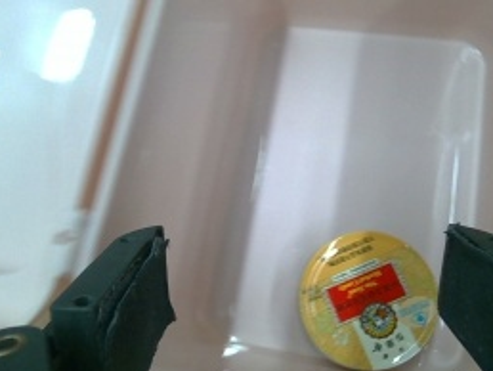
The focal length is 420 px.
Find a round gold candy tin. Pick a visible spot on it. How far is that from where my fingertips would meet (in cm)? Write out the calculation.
Where the fingertips would meet: pixel (297, 257), depth ~ 11.4 cm
Round gold candy tin: pixel (369, 318), depth ~ 21.9 cm
Forward = object depth - fingertip depth = 21.9 - 11.4 = 10.5 cm
Right of the fingertips ~ 4.7 cm
Down from the fingertips ~ 3.9 cm
Total distance = sqrt(forward**2 + right**2 + down**2) = sqrt(10.5**2 + 4.7**2 + 3.9**2) = 12.1 cm
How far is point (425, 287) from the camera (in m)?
0.218
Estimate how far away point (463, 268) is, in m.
0.093
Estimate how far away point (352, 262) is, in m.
0.223
